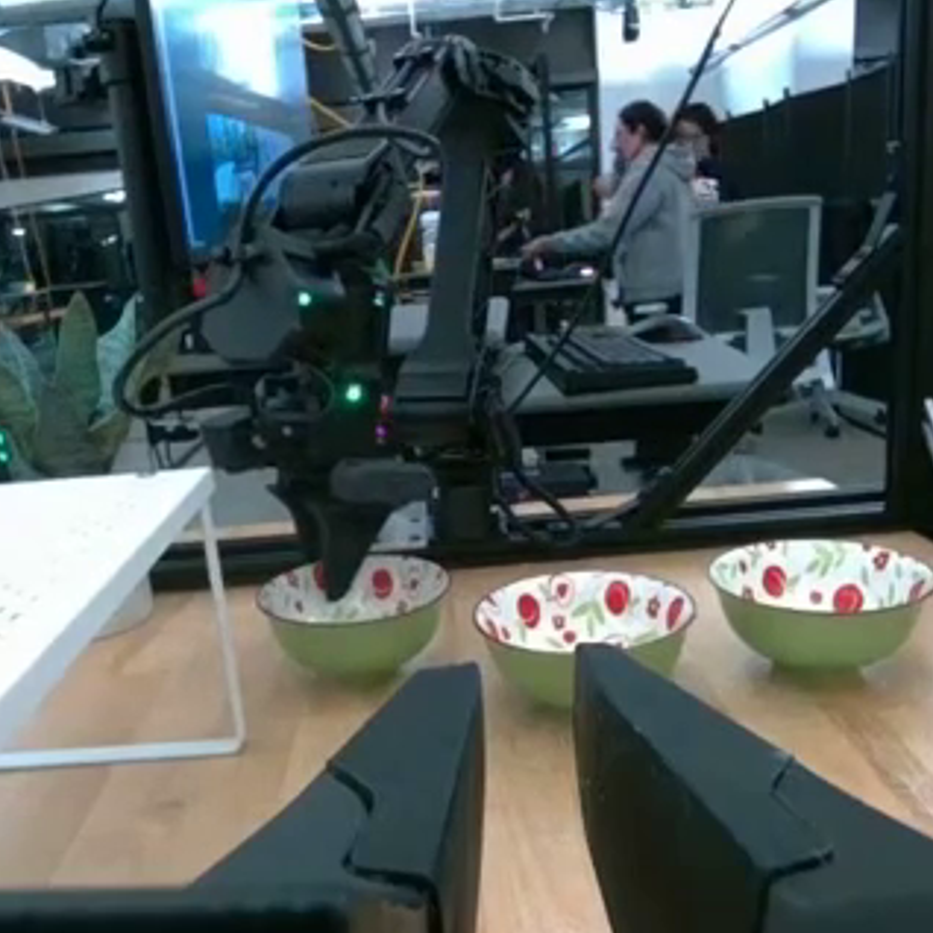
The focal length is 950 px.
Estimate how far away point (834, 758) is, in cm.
44.5
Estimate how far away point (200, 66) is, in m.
1.05
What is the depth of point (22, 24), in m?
4.11
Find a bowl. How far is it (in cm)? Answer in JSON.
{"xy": [550, 614], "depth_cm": 55.8}
